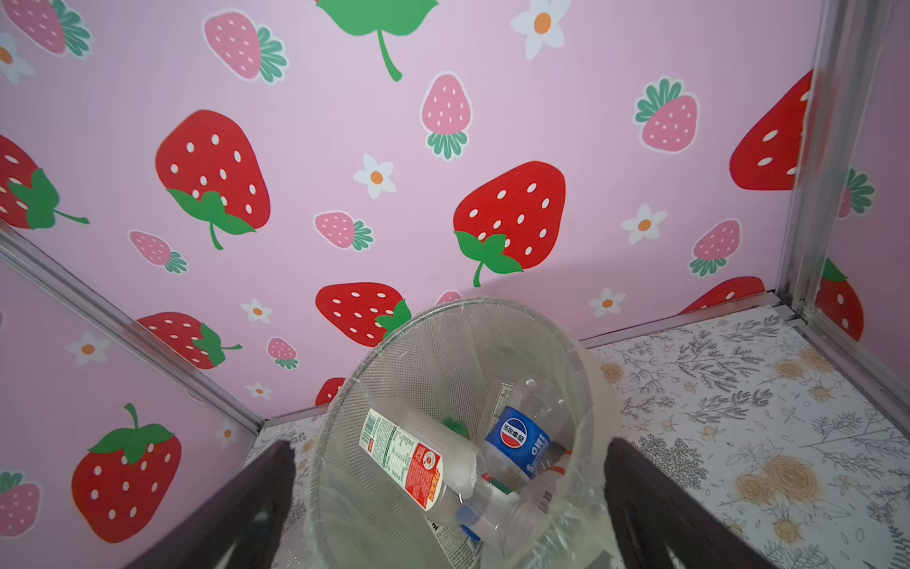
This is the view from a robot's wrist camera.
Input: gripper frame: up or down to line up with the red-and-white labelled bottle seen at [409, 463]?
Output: down
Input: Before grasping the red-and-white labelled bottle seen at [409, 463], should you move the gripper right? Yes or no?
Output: no
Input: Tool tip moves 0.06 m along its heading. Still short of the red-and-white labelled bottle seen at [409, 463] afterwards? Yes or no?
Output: yes
